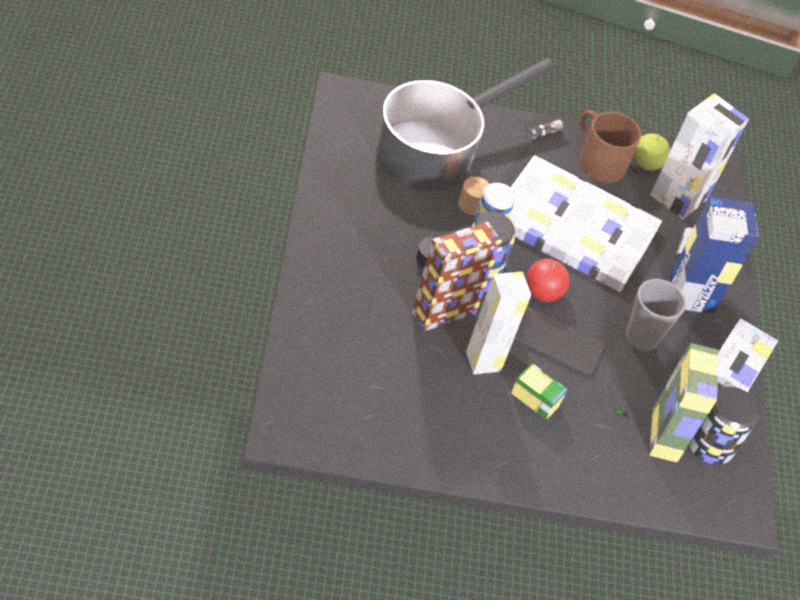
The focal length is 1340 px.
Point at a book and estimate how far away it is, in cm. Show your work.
Location: (580, 223)
Endpoints: (511, 188), (641, 256)
Size in pixels = sqrt((641 - 511)^2 + (256 - 188)^2) = 147 px
True size: about 24.6 cm
Distance from the camera = focal length * true size / size in pixels = 1340 * 24.6 / 147 = 224.2 cm
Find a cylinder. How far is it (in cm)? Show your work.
Location: (472, 194)
Endpoints: (464, 211), (479, 177)
Size in pixels = sqrt((479 - 464)^2 + (211 - 177)^2) = 37 px
True size: about 6.1 cm
Distance from the camera = focal length * true size / size in pixels = 1340 * 6.1 / 37 = 220.9 cm
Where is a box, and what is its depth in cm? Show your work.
Location: (714, 252)
Endpoints: (688, 240), (740, 267)
Size in pixels = sqrt((740 - 688)^2 + (267 - 240)^2) = 59 px
True size: about 9.3 cm
Distance from the camera = focal length * true size / size in pixels = 1340 * 9.3 / 59 = 211.2 cm
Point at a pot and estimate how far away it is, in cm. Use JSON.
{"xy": [437, 130], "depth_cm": 234.0}
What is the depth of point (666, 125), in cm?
354.4
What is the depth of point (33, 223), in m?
2.99
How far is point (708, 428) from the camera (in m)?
1.96
